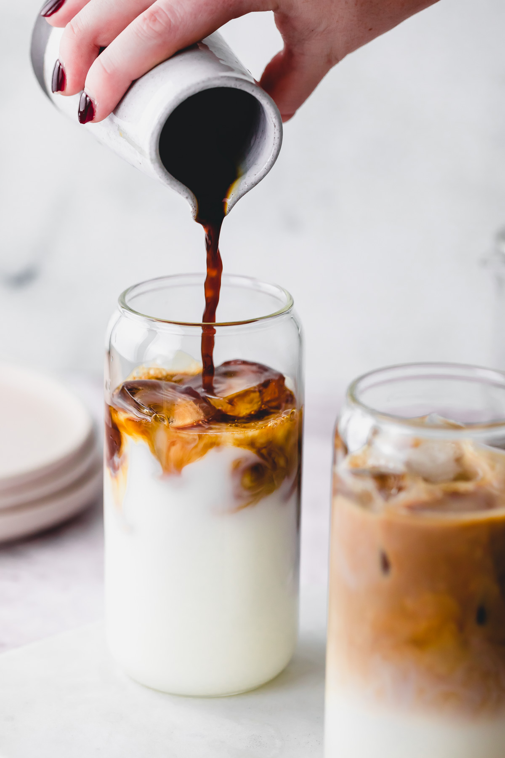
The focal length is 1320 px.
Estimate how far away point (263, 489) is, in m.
0.445
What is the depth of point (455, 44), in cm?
68.7
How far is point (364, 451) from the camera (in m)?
0.376
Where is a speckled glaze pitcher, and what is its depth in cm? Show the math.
Location: (163, 101)
Edge pixels: (33, 67), (281, 140)
Apparent span = sqrt((281 - 33)^2 + (140 - 67)^2) = 259 px
True span: about 8.1 cm
Distance from the camera = focal length * true span / apparent span = 1320 * 8.1 / 259 = 41.3 cm
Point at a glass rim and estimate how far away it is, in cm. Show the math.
Location: (200, 280)
Edge pixels: (119, 296), (291, 296)
Apparent span = 291 - 119 = 172 px
True span: about 6.2 cm
Distance from the camera = focal length * true span / apparent span = 1320 * 6.2 / 172 = 47.6 cm
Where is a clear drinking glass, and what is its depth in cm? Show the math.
Location: (201, 487)
Edge pixels: (201, 274), (201, 693)
Apparent span = 693 - 274 = 419 px
True span: about 14.2 cm
Distance from the camera = focal length * true span / apparent span = 1320 * 14.2 / 419 = 44.7 cm
